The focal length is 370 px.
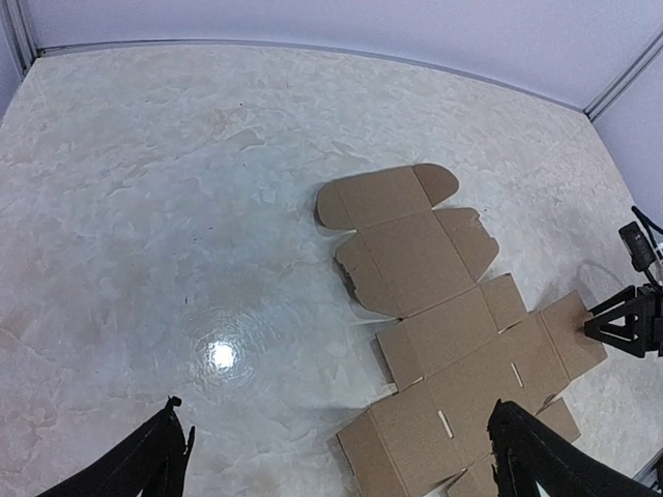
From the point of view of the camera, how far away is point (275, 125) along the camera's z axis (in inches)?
15.96

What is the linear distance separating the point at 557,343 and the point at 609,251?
0.822ft

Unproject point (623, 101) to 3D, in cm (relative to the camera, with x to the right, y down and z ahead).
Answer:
(71.4, -36.1, 64.8)

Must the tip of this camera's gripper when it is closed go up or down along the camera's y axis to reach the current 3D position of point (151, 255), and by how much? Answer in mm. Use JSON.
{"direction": "up", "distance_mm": 45}

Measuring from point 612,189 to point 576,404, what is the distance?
1.544ft

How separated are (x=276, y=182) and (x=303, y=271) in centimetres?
10.1

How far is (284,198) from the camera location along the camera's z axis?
0.36 m

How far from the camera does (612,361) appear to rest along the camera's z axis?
0.39 meters

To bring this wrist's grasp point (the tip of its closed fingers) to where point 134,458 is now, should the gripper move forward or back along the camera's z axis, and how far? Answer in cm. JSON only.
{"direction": "back", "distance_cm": 2.8}

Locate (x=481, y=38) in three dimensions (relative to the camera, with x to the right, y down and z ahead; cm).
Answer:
(26.5, -37.5, 54.1)

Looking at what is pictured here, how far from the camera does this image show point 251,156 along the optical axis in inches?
14.86

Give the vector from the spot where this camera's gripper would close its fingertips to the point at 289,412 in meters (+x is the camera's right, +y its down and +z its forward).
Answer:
(-0.036, 0.083, 0.183)

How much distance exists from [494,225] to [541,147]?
247 mm

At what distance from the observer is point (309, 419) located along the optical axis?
27.8 cm

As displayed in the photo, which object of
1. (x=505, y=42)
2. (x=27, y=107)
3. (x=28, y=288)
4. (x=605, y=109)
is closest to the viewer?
(x=28, y=288)

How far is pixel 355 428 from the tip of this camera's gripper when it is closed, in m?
0.21

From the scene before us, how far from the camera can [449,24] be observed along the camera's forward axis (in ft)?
1.68

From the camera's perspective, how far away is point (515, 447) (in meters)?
0.08

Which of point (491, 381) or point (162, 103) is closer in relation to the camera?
point (491, 381)

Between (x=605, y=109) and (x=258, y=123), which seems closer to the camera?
(x=258, y=123)

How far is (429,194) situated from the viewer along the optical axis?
1.366 feet

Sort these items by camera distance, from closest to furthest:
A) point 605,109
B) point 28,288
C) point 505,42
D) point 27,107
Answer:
point 28,288, point 27,107, point 505,42, point 605,109

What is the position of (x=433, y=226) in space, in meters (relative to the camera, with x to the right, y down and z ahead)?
(0.113, -0.025, 0.400)

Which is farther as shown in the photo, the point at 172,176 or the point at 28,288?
the point at 172,176

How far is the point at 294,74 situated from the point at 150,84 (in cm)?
19.2

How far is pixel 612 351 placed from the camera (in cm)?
39.8

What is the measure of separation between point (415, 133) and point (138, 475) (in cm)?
47.6
